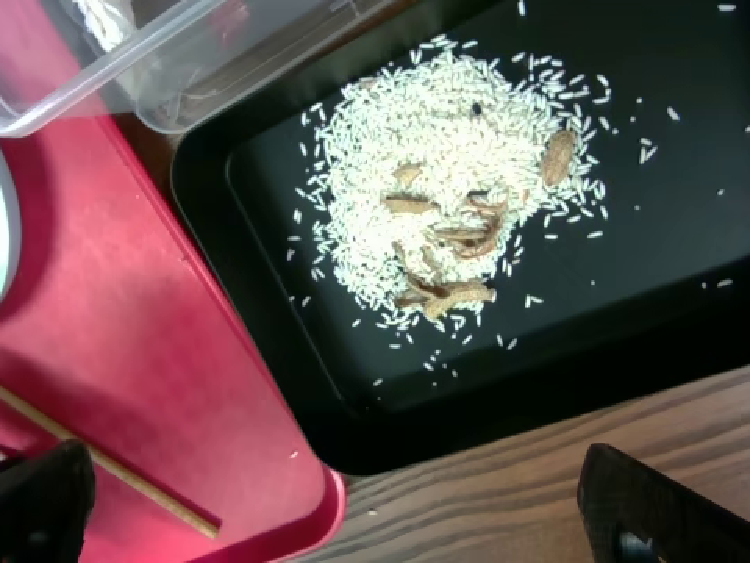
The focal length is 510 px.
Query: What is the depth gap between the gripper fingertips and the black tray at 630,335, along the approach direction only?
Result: 142 millimeters
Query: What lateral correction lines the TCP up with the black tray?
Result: 143 millimeters right
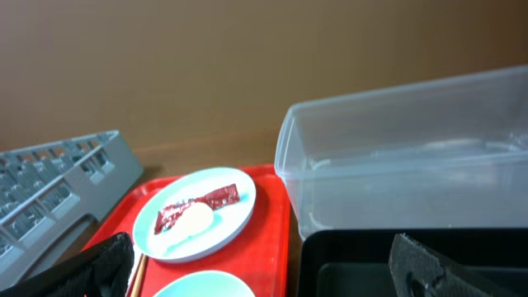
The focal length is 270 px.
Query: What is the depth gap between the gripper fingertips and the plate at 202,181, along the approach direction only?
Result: 317 millimeters
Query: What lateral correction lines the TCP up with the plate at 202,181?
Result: 102 millimeters left
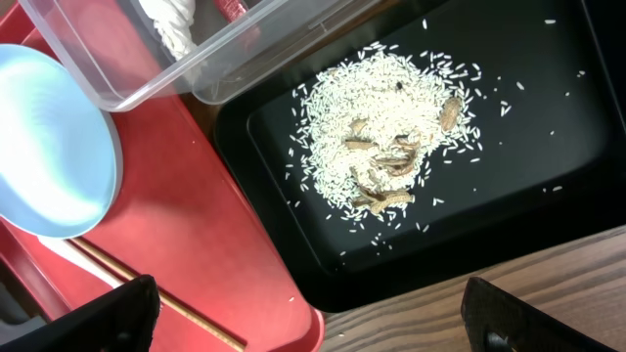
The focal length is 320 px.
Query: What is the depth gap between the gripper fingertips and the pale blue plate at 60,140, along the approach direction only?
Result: 217 millimeters
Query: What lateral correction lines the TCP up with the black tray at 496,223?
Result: 146 millimeters right
